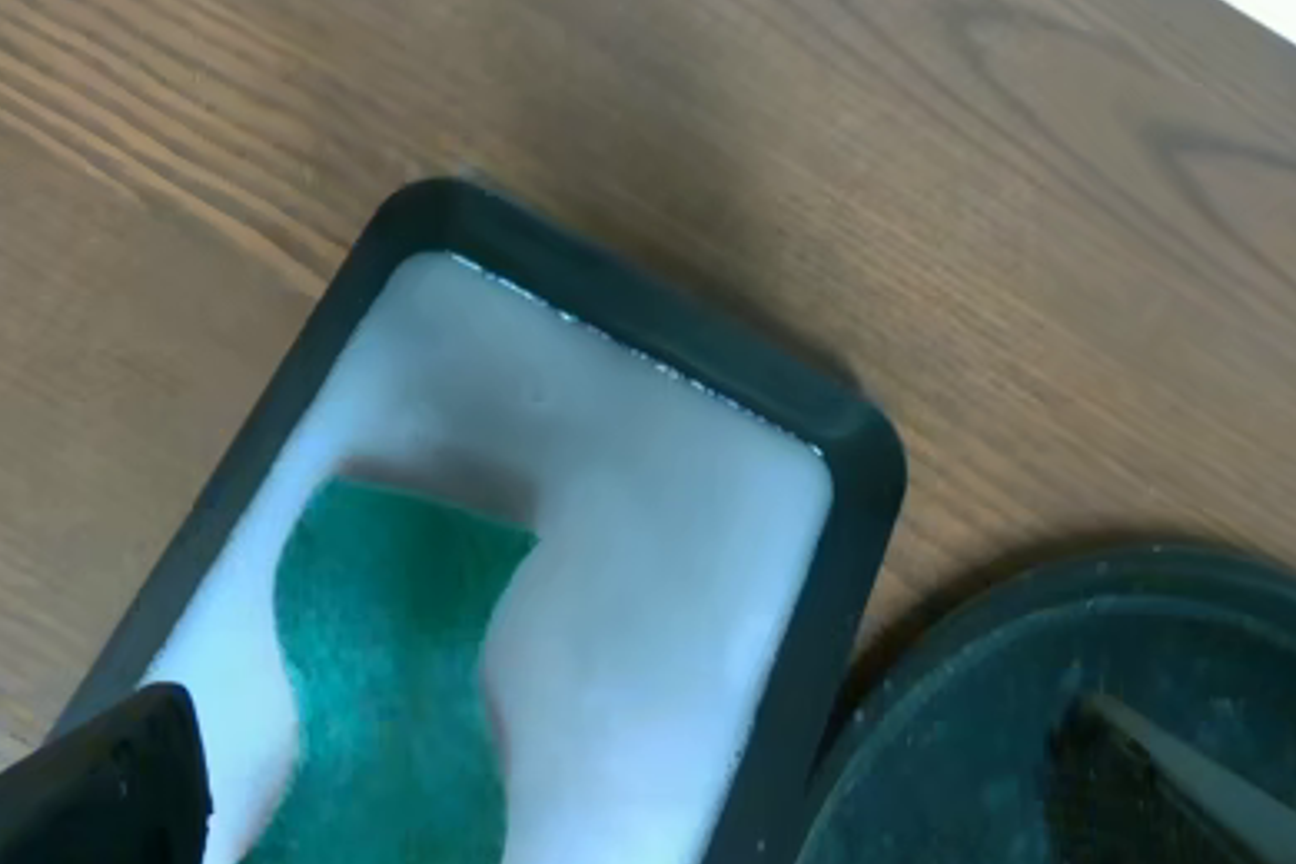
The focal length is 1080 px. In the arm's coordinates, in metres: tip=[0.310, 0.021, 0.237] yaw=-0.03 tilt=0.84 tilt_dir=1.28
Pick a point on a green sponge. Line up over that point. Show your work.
Green sponge: pixel (370, 859)
Spot straight below the gripper: (389, 749)
Error right in the image ≈ -0.002 m
Error up in the image ≈ -0.027 m
Image right, in the arm's axes = (cos(yaw), sin(yaw)) = (cos(-0.03), sin(-0.03)) = (1.000, -0.030)
Image up, in the arm's axes = (-sin(yaw), cos(yaw)) = (0.030, 1.000)
Move = error right * image right + error up * image up = -0.002 * (1.000, -0.030) + (-0.027) * (0.030, 1.000) = (-0.003, -0.027) m
Target = tip + move = (0.310, 0.021) + (-0.003, -0.027) = (0.307, -0.006) m
Length of the move = sqrt((-0.003)^2 + (-0.027)^2) = 0.027 m
Lined up to begin with (within 0.02 m)? 0.027 >= 0.02, so no
